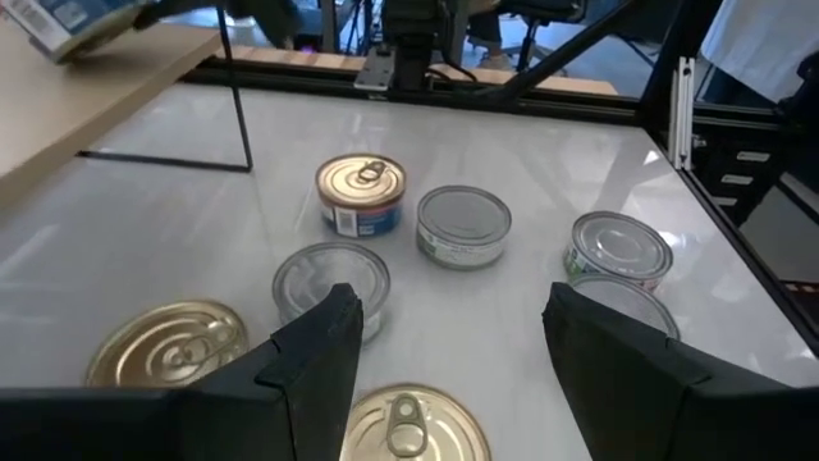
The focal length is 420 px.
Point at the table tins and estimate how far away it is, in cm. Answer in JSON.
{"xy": [463, 227], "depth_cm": 36.9}
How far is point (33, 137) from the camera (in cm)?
21.6
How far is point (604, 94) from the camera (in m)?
0.672
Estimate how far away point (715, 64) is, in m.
2.704
